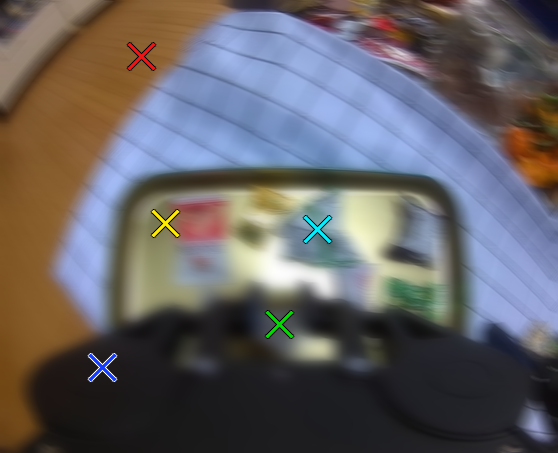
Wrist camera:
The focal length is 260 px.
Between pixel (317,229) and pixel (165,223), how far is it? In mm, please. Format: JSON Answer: {"value_mm": 141}
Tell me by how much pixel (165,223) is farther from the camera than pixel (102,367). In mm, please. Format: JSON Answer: {"value_mm": 179}
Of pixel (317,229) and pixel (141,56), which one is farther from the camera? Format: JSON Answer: {"value": "pixel (141,56)"}
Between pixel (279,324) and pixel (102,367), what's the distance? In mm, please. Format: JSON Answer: {"value_mm": 161}
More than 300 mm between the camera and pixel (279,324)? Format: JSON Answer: {"value": false}
